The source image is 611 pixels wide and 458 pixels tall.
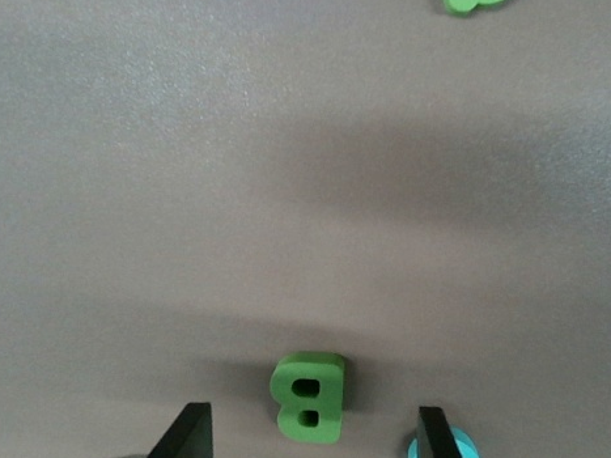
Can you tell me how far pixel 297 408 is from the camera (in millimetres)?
175

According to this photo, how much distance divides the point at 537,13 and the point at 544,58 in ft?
0.04

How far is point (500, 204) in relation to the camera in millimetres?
161

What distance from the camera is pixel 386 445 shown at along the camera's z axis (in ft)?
0.60

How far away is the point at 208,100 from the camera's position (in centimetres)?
16.3

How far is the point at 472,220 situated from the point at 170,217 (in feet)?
0.33

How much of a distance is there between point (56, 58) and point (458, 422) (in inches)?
7.15

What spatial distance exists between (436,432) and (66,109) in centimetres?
14.9

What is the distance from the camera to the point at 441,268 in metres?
0.17

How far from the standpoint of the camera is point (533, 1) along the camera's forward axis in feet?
0.49

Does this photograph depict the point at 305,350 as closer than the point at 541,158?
No

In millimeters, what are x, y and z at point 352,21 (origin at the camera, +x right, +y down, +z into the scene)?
(14, -62, 154)

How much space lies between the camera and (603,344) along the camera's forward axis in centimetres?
16.8

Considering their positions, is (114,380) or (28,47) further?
(114,380)

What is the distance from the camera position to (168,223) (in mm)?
173

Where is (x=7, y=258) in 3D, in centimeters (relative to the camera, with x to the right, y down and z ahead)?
(-10.1, 1.0, 18.0)
